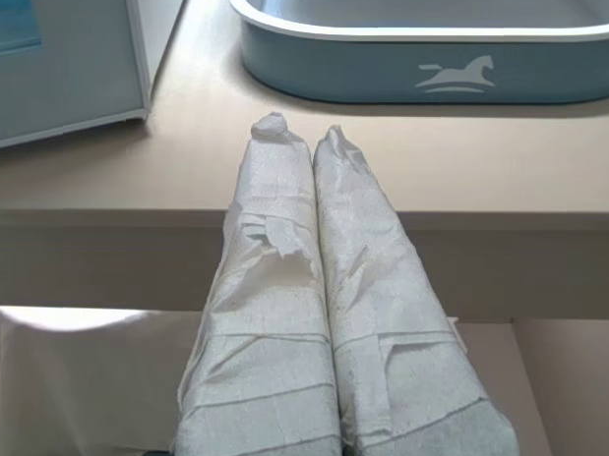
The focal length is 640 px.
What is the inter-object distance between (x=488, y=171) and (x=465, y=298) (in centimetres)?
9.0

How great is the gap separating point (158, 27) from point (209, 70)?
0.059m

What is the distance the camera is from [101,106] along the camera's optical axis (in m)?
0.453

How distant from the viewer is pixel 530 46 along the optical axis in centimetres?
47.0

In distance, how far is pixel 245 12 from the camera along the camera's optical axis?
50.1cm

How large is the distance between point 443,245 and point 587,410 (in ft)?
1.420

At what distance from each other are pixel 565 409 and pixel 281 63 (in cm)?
56.2

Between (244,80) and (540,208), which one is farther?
(244,80)

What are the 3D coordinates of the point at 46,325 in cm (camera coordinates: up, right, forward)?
(-10.4, -27.3, 66.0)

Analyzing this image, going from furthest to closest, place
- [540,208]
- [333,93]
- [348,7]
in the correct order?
[348,7] > [333,93] > [540,208]

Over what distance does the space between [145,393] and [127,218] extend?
35.6cm

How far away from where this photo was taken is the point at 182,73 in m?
0.538

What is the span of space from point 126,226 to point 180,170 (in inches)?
2.16

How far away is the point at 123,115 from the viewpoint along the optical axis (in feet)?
1.503

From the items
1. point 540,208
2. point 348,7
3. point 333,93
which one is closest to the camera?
point 540,208

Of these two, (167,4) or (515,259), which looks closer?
(515,259)

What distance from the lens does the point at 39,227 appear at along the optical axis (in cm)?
41.2

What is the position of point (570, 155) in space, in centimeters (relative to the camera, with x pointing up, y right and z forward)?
(5.0, 18.0, 45.0)

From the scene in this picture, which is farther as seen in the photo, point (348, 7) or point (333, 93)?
point (348, 7)

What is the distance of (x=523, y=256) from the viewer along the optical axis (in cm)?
42.9

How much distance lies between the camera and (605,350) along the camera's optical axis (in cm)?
69.4

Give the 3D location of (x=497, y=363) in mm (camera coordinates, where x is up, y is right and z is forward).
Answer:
(-191, 270, 936)

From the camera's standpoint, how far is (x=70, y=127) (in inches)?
18.00
